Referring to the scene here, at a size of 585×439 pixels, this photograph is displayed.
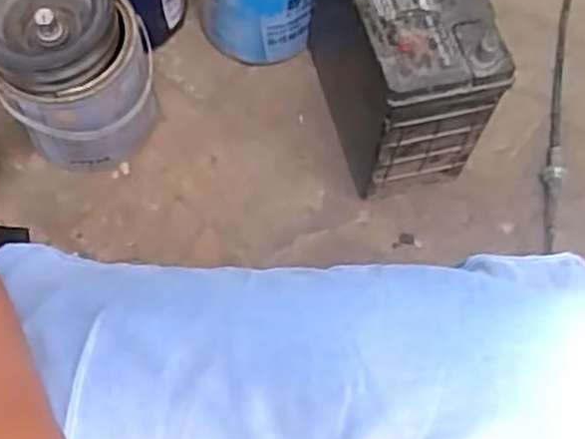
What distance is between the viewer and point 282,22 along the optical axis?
888 mm

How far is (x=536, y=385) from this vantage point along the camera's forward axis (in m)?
0.289

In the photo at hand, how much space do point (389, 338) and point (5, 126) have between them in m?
0.712

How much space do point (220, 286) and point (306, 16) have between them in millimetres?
602

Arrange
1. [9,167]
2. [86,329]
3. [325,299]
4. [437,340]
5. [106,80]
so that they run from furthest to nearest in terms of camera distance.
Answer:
[9,167], [106,80], [86,329], [325,299], [437,340]

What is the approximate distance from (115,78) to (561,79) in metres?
0.536

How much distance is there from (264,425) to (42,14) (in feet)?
1.876

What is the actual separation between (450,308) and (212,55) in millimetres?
714

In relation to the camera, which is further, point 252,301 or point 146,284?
point 146,284

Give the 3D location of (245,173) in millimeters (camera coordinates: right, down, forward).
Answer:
(-55, -54, 878)

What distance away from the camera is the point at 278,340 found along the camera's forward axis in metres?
0.331

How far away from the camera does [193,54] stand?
960 millimetres

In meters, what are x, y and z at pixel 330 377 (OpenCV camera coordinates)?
(0.016, 0.066, 0.315)

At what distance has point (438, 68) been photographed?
70.0cm

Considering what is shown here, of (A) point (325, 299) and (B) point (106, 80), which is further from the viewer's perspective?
(B) point (106, 80)

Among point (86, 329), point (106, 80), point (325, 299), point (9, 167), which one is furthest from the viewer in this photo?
point (9, 167)

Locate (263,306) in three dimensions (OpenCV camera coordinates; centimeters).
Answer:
(-1.4, 4.1, 34.8)

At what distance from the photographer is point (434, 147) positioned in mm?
798

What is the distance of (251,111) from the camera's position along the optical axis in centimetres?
92.1

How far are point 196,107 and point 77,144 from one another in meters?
0.188

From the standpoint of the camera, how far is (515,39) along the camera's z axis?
0.951 meters

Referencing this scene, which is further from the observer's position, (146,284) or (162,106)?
(162,106)

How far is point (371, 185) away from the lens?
0.837m
